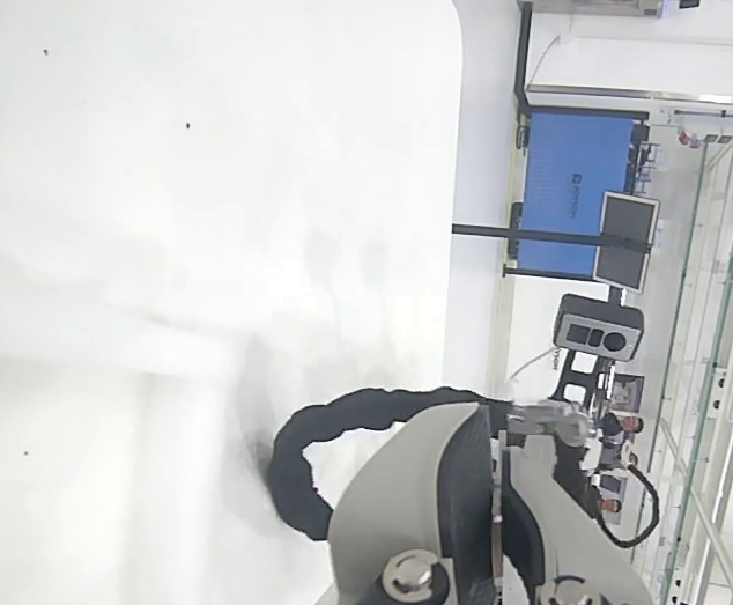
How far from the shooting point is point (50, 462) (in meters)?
0.23

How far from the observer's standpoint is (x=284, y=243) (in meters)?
0.41

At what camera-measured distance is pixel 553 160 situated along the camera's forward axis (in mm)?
4174

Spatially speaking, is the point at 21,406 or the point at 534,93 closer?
the point at 21,406

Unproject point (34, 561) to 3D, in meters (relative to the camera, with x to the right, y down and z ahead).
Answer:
(-0.128, 0.097, 0.218)

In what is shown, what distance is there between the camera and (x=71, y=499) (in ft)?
0.77

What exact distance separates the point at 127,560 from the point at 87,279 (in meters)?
0.12

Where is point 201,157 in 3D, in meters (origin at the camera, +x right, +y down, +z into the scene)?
(-0.083, -0.072, 0.334)

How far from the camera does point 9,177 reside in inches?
9.28

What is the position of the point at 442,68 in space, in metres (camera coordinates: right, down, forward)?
(0.092, -0.271, 0.724)

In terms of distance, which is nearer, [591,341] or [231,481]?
[231,481]

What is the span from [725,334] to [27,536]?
606.3 centimetres

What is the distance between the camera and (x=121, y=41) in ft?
0.93

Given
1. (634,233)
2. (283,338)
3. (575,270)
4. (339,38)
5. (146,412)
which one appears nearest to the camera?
(146,412)

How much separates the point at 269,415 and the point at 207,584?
0.490 feet

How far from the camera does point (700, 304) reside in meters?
5.16

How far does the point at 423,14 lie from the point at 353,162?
23.4 centimetres

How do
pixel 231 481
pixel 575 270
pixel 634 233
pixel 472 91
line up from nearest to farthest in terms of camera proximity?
pixel 231 481 < pixel 634 233 < pixel 472 91 < pixel 575 270

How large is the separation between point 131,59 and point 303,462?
0.25 meters

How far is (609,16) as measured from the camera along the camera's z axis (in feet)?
12.60

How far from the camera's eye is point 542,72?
158.25 inches

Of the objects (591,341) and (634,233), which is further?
(634,233)
